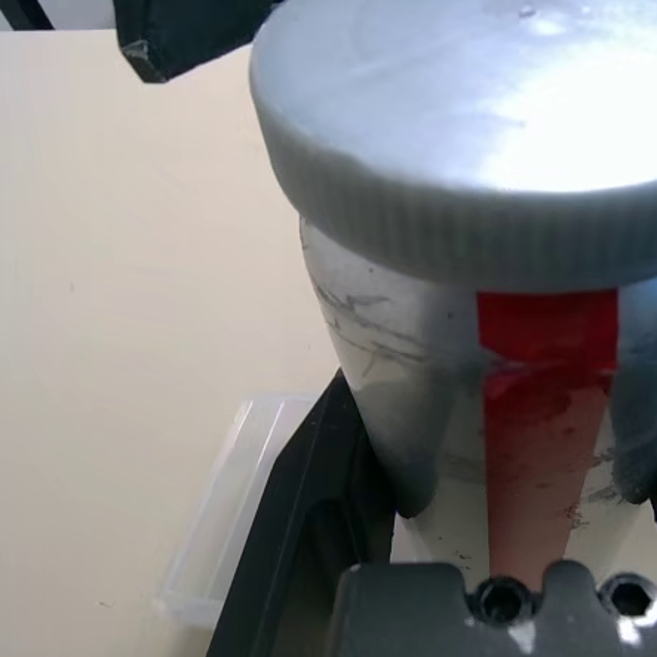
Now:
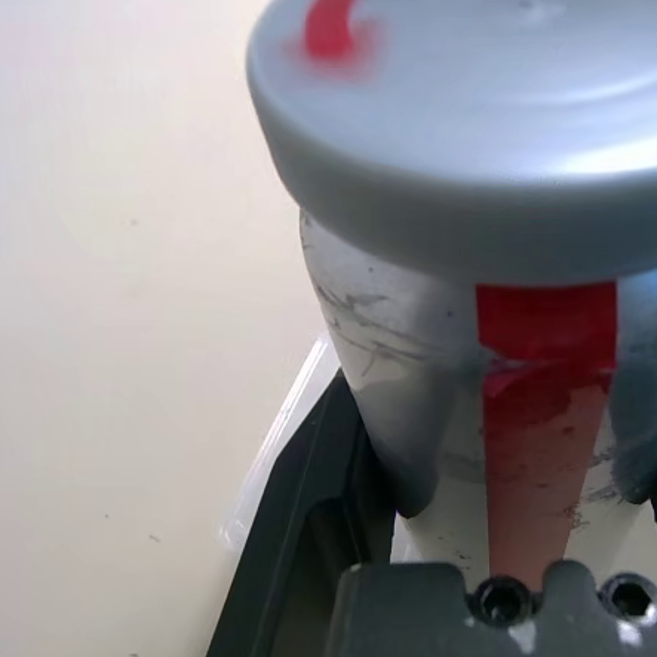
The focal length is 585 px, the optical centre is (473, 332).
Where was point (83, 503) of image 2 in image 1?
[45, 583]
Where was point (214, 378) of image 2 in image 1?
[168, 441]
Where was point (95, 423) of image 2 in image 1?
[52, 499]
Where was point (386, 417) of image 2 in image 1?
on the gripper
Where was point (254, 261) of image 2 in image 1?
[201, 315]
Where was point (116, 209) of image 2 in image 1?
[59, 273]
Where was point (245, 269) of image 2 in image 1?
[193, 324]
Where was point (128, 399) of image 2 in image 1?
[84, 471]
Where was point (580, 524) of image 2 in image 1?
on the gripper
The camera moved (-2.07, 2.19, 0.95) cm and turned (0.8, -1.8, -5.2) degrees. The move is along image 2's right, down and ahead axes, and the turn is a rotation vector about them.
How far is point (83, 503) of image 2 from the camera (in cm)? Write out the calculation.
Same point in image 1: (45, 583)
Lens distortion: too large to triangulate
Depth by eye: about 23.5 cm
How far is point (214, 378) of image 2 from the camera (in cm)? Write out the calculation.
Same point in image 1: (168, 441)
Lens distortion: small
With the camera's turn undone = (168, 441) rotated by (-0.8, 1.8, 5.2) degrees = (181, 421)
Shift in y = 421 - 378 = 43 px
Pixels from centre = 421 - 332 = 89 px
Depth = (focal length * move down - pixels from centre * move ahead) / shift = (585 * 2.19 - 89 * 0.95) / 43 = (1281.15 - 84.55) / 43 = 1196.6 / 43 = 27.8 cm
